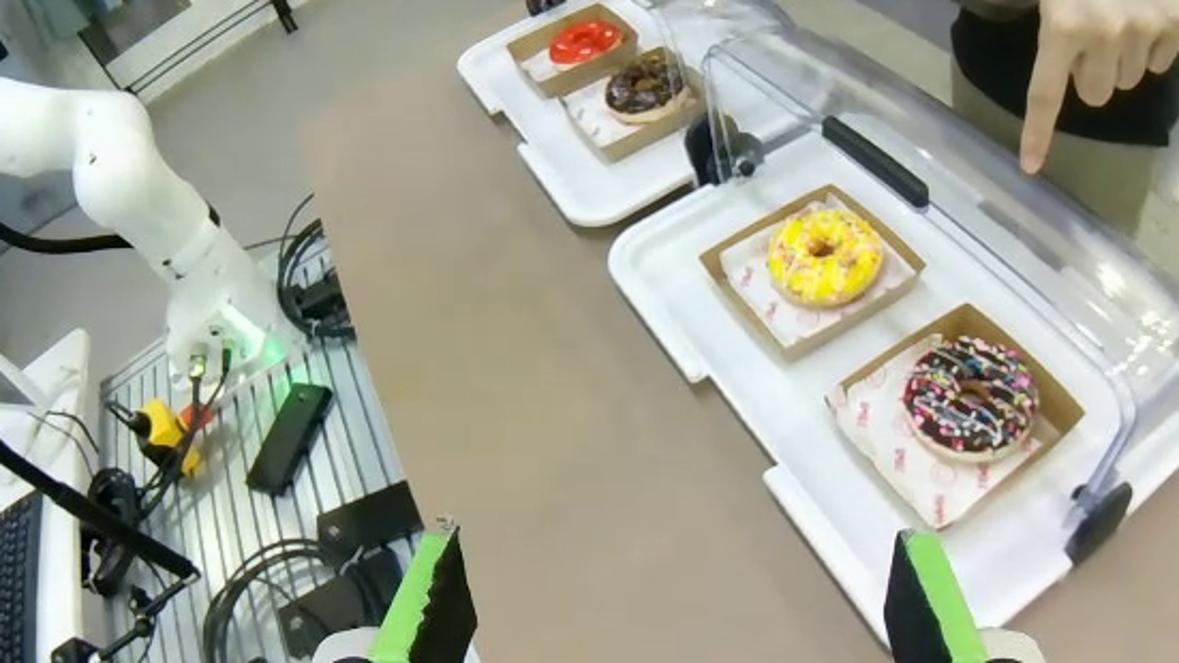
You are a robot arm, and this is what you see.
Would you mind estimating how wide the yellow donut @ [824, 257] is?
It measures about 9.4 centimeters.
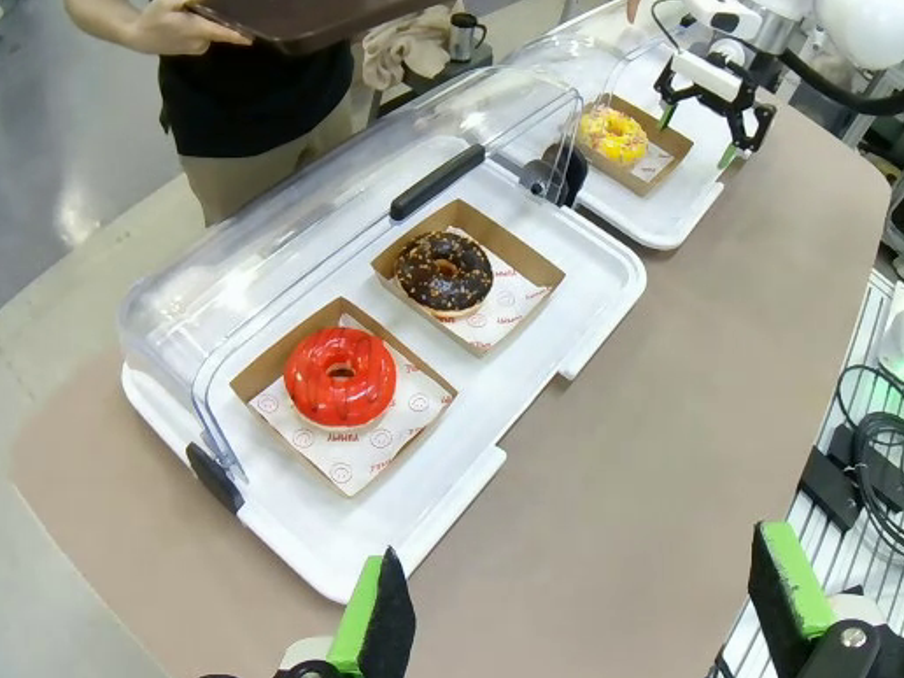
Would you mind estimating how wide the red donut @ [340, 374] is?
It measures about 9.2 centimeters.
